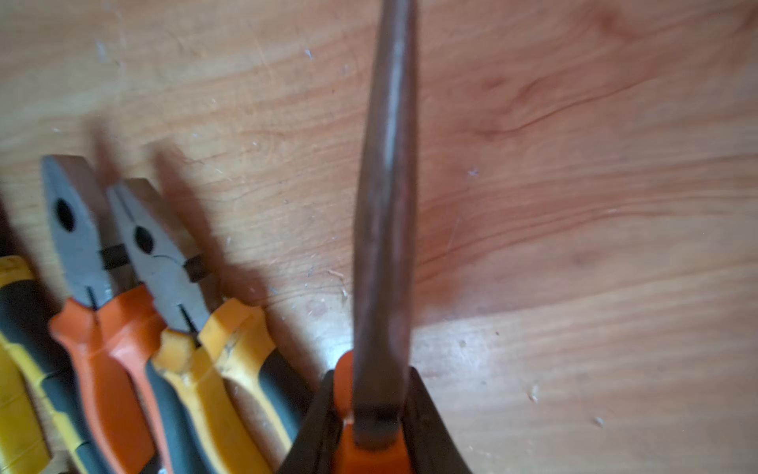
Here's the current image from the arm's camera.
The off-center distance of the orange-handled metal pliers at pixel x=111, y=348 from the gripper centerline is 11 cm to the left.
